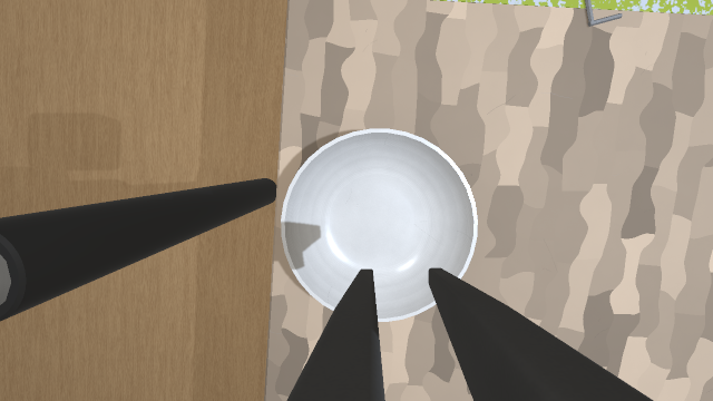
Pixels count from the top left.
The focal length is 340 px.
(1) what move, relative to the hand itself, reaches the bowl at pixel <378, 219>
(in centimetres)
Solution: left 0.5, up 0.0, forward 14.0
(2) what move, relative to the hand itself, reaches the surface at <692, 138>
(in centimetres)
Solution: right 25.5, up 6.9, forward 14.5
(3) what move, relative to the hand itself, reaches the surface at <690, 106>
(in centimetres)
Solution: right 25.1, up 9.5, forward 14.6
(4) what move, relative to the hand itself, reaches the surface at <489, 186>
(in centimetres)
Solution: right 9.0, up 2.9, forward 14.4
